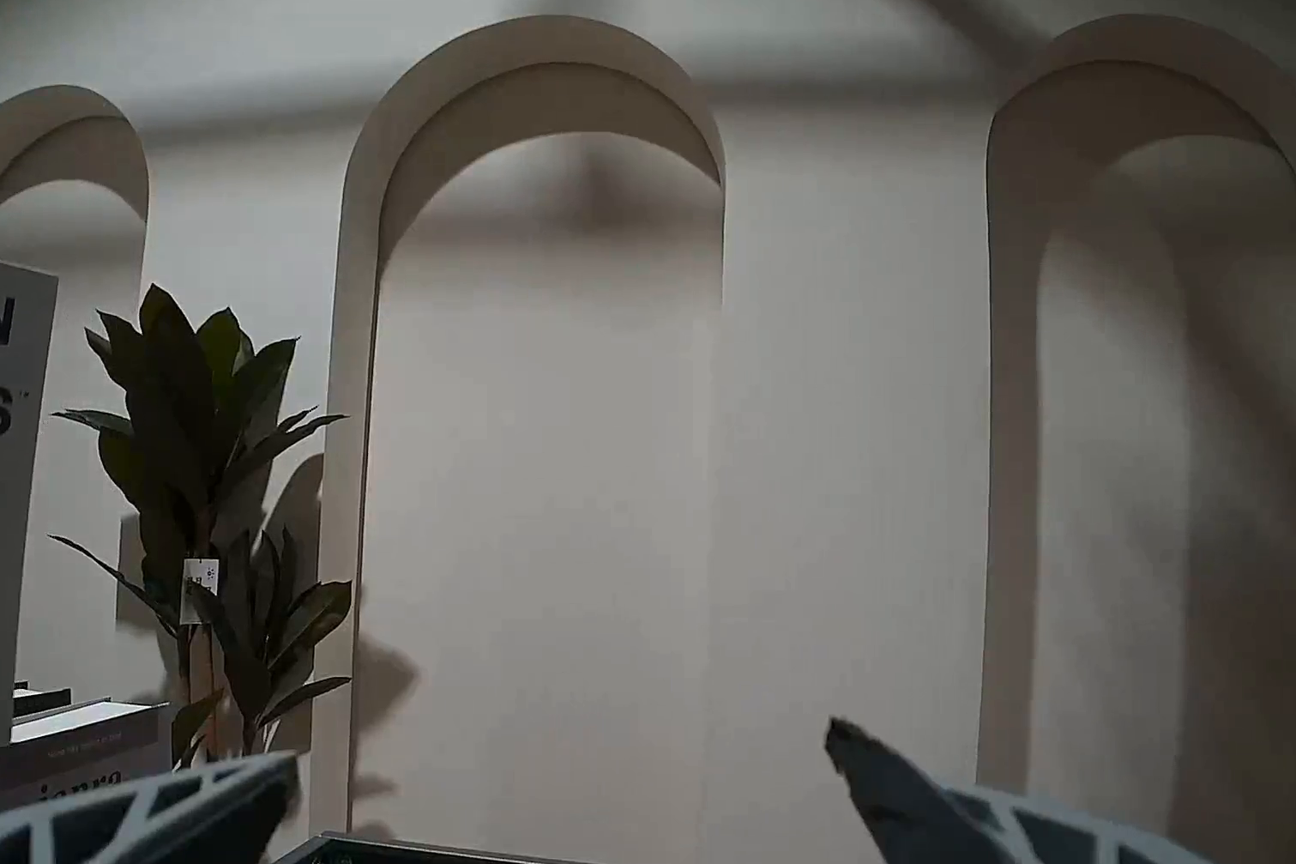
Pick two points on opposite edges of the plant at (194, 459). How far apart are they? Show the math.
Actual size ~ 73.7 cm
Edge pixels: (184, 314), (212, 719)
Size in pixels = sqrt((212 - 184)**2 + (719 - 314)**2) = 406 px
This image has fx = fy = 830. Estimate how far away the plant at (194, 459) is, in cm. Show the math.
Distance = focal length * actual size / size in pixels = 830 * 73.7 / 406 = 150.7 cm
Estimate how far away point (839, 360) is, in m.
1.523
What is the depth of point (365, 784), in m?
1.872
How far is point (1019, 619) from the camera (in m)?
1.627
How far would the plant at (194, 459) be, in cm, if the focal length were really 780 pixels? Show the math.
Distance = focal length * actual size / size in pixels = 780 * 73.7 / 406 = 141.6 cm
